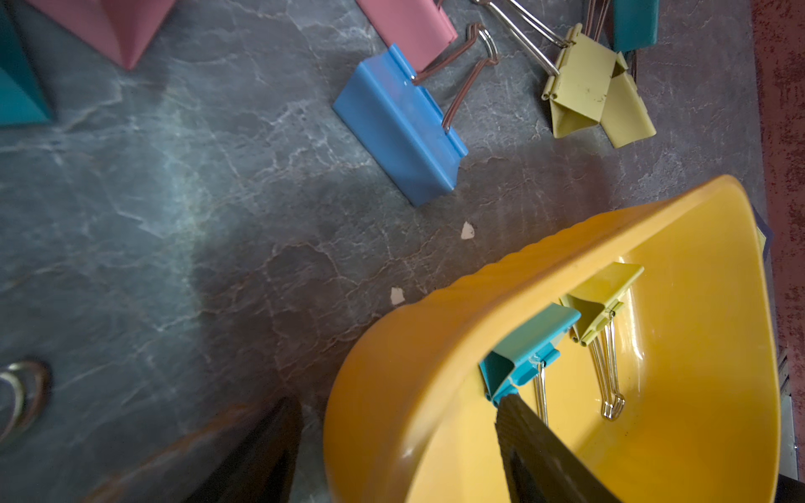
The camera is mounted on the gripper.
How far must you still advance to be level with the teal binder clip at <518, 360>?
0.023 metres.

